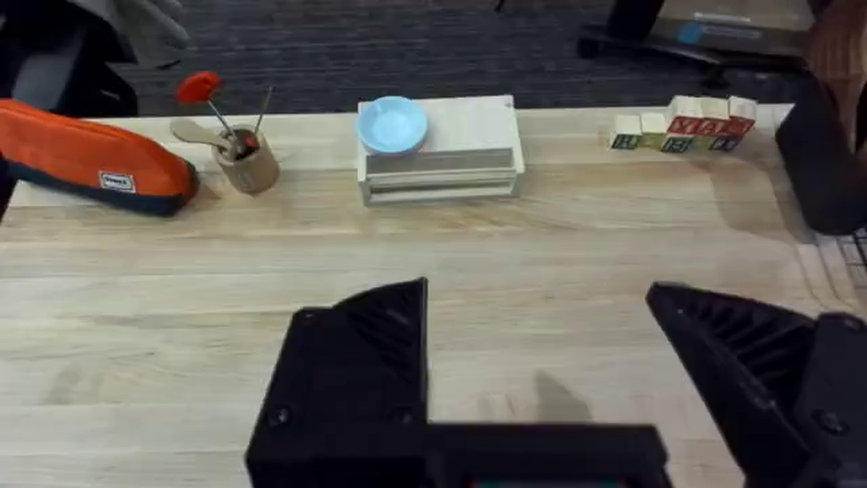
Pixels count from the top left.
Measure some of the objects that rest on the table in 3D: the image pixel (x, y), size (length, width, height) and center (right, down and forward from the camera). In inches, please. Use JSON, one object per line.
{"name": "white wooden box", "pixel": [472, 148], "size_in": [7.2, 4.4, 2.1], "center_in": [0.2, -4.3, 23.3]}

